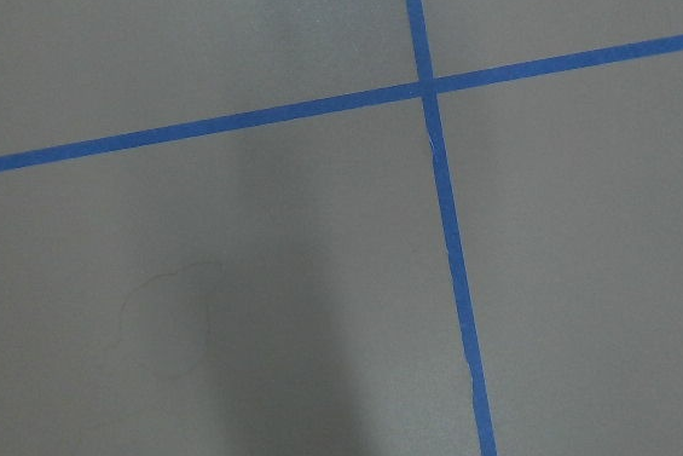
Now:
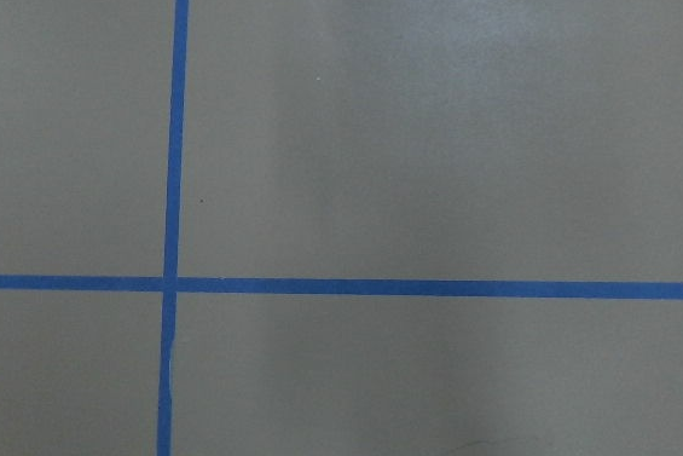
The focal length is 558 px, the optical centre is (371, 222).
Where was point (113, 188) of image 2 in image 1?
out of view
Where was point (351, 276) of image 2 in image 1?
[29, 149]
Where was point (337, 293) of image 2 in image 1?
[20, 167]
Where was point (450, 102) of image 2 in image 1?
out of view
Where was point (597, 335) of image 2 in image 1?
[257, 160]
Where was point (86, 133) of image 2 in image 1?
out of view
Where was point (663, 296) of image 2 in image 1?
[307, 115]
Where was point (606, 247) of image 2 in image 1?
[253, 80]
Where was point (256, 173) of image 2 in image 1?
out of view
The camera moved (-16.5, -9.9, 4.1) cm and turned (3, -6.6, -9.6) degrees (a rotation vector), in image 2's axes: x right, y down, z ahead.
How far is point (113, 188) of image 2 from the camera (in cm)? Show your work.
In image 1: out of view, so can't triangulate
Estimated depth ≈ 39.6 cm
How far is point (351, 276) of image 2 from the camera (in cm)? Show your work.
In image 1: (29, 149)
Lens distortion: small
With the camera's turn undone = (29, 149) rotated by (-3, 6.6, 9.6) degrees = (127, 135)
Disparity in x = 127 - 351 = -224 px
Pixels from centre = 127 - 371 = -244 px
Depth = (focal length × move right - pixels from centre × move ahead) / disparity = (558 × (-16.5) - (-244) × 4.1) / (-224) = (-9207 - (-1000.4)) / (-224) = -8206.6 / (-224) = 36.6 cm
